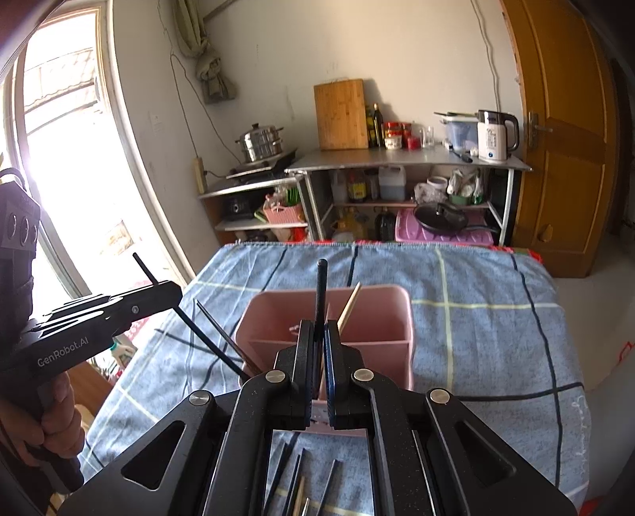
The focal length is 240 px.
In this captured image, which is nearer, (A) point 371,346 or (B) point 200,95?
(A) point 371,346

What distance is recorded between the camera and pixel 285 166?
1361mm

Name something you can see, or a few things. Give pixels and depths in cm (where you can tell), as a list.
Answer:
- black chopstick [191,322]
- window [60,159]
- pink divided utensil holder [381,314]: 21.9 cm
- wooden chopstick [349,304]

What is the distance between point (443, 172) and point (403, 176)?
0.28 metres

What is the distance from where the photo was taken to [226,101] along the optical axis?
4.573 feet

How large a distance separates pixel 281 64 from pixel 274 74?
0.283 feet

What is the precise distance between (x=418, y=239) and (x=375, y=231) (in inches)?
19.02

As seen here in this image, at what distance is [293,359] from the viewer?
0.09 meters

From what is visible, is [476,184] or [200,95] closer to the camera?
[476,184]

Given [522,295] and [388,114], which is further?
[388,114]

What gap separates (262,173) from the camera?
1236 mm

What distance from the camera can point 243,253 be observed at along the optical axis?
0.60 meters

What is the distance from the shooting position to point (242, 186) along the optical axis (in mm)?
1248

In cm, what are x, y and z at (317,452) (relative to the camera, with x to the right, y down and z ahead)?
(0.2, 20.6, 21.3)

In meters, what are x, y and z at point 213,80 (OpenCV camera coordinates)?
(-0.710, -1.288, 1.212)

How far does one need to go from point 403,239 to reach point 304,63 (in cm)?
123.6

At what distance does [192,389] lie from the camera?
1.000 feet

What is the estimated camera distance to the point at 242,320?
21.6 centimetres
